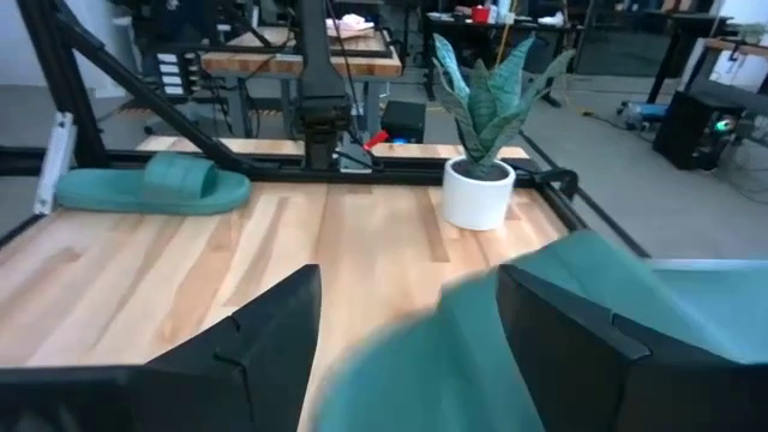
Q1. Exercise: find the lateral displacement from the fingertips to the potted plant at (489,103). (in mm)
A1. Right 121 mm.

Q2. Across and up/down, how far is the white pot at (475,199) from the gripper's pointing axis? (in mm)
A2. Right 114 mm and down 113 mm.

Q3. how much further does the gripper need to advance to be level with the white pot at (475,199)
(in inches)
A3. Around 15.9 in.

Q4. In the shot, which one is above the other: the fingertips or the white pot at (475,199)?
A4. The white pot at (475,199).

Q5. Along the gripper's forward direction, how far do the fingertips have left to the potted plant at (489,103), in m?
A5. Around 0.406 m.

